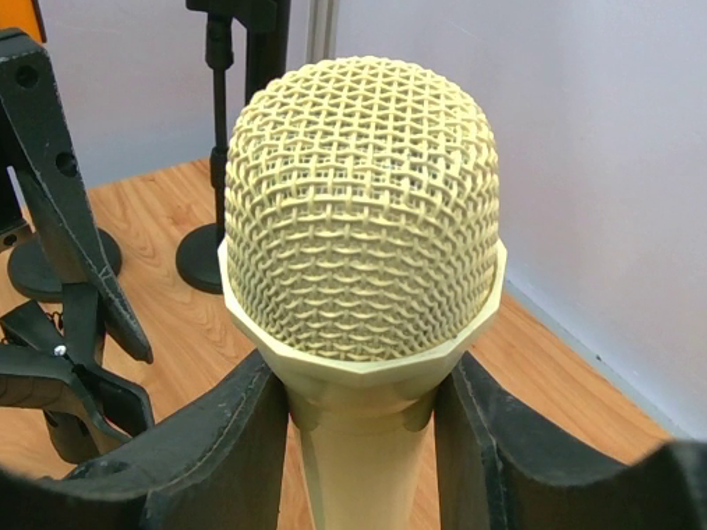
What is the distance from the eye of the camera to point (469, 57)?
2.263 feet

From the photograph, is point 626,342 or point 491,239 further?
point 626,342

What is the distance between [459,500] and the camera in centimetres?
9.3

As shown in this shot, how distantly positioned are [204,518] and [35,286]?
62.6 cm

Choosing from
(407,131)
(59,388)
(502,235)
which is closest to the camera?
(407,131)

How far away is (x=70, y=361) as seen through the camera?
20.5 cm

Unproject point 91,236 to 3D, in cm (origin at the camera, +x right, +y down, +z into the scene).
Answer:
(-9.8, -1.1, 22.5)

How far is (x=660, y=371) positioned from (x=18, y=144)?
2.004 feet

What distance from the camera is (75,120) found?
756 millimetres

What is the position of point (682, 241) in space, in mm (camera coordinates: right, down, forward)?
(305, -21, 549)

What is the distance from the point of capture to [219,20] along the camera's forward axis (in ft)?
1.654

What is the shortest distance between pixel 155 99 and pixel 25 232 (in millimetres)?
596

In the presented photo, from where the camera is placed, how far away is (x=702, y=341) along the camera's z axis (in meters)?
0.563

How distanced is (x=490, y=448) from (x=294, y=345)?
3.3 centimetres

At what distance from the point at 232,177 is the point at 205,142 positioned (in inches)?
33.28

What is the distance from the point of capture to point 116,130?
2.613 feet

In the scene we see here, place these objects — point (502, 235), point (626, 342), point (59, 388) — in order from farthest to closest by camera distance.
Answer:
point (502, 235) > point (626, 342) > point (59, 388)

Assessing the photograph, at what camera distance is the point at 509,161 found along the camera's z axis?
2.264 feet

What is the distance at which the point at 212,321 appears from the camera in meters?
0.628

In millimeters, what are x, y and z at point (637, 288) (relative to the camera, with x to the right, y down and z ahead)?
(289, 24, 602)

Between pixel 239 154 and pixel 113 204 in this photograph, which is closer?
pixel 239 154

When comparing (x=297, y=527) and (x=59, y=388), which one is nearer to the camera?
(x=59, y=388)
